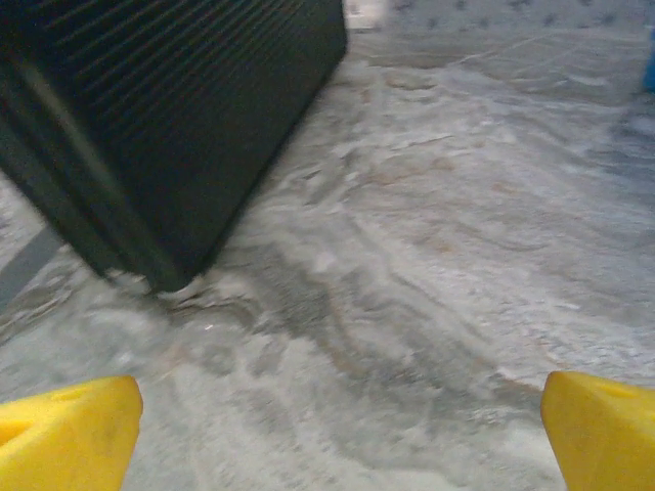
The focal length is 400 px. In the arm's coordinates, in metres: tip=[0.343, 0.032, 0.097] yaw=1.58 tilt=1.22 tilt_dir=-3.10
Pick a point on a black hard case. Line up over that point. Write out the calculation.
Black hard case: pixel (154, 123)
Where the gripper would land: (360, 487)
Offset right in the picture ~ -0.077 m
Offset up in the picture ~ 0.116 m
Picture right, in the arm's axes = (cos(yaw), sin(yaw)) = (cos(1.58), sin(1.58)) = (-0.009, 1.000)
Picture up, in the arm's axes = (-sin(yaw), cos(yaw)) = (-1.000, -0.009)
Move = offset right * picture right + offset up * picture up = -0.077 * (-0.009, 1.000) + 0.116 * (-1.000, -0.009) = (-0.115, -0.078) m
Goal = tip + move = (0.343, 0.032) + (-0.115, -0.078) = (0.228, -0.046) m
Length of the move = sqrt((-0.115)**2 + (-0.078)**2) = 0.139 m
Lined up before moving (within 0.02 m)? 0.139 >= 0.02, so no
